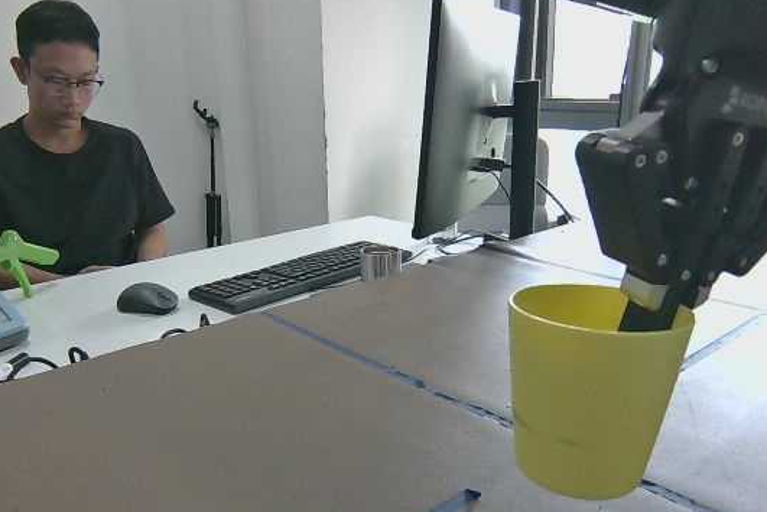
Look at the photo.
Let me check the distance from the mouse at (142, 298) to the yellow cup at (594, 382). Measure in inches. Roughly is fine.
I get 36 in.
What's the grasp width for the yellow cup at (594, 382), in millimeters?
I'd estimate 72 mm.
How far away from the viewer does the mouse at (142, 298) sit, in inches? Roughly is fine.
I'd estimate 43 in.
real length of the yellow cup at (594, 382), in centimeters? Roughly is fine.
10 cm, roughly.
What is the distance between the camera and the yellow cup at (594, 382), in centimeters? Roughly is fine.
Depth: 30 cm.
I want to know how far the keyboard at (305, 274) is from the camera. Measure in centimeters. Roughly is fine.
Estimated at 120 cm.
